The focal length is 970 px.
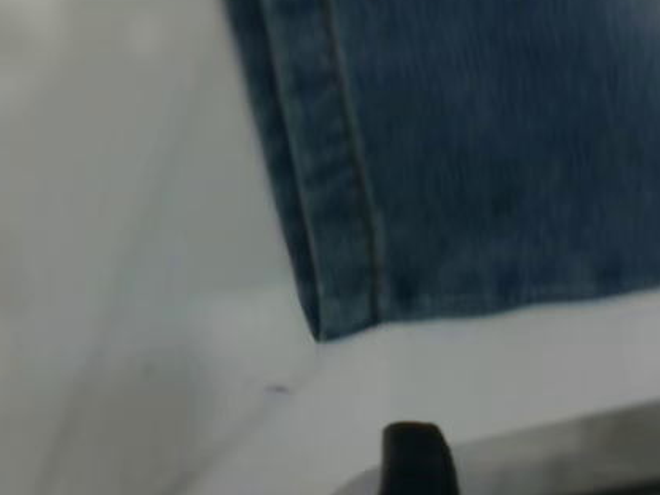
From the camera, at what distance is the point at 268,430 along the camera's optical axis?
0.297 metres

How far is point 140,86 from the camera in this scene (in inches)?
10.07

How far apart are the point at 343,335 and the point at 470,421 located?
0.183 ft

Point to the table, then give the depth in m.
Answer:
[19,284], 0.264 m

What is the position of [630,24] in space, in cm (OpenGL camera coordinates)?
(8.2, 6.1, -27.3)

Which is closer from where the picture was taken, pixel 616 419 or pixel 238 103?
pixel 238 103

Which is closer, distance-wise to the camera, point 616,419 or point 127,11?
point 127,11

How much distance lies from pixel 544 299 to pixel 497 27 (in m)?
0.085

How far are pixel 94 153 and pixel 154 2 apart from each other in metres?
0.042

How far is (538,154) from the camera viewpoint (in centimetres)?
28.0

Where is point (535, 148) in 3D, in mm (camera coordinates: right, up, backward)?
(58, 28, -279)

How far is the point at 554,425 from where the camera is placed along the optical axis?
1.061 feet

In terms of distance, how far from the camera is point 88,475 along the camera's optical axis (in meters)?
0.287

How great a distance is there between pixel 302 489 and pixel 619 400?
109mm

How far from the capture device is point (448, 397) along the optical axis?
308 millimetres

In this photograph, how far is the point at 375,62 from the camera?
25.9 cm

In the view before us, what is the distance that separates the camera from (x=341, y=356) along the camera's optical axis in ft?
0.967
